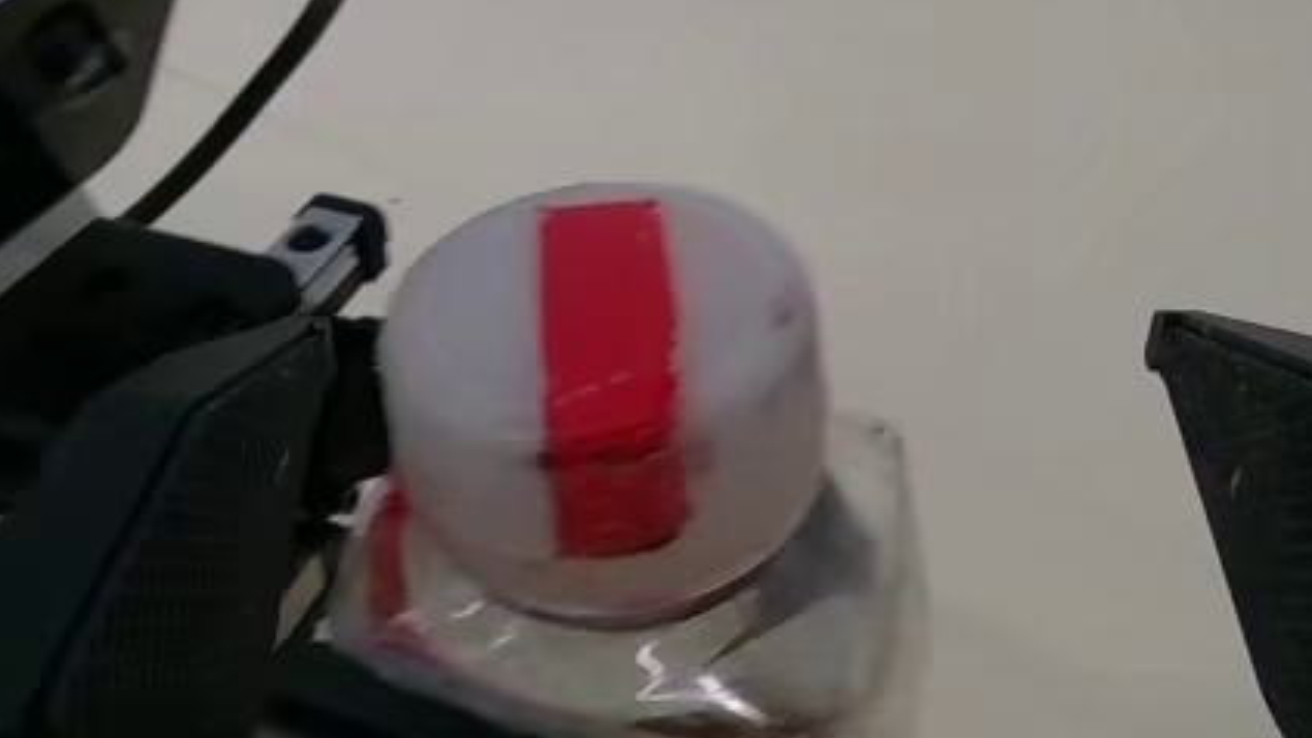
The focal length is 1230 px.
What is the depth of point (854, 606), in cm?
11.2
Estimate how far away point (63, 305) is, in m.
0.143
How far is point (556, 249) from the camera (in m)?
0.104
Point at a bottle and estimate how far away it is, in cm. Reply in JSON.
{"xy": [631, 550], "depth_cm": 9.6}
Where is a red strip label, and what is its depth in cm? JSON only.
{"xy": [612, 398], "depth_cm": 9.0}
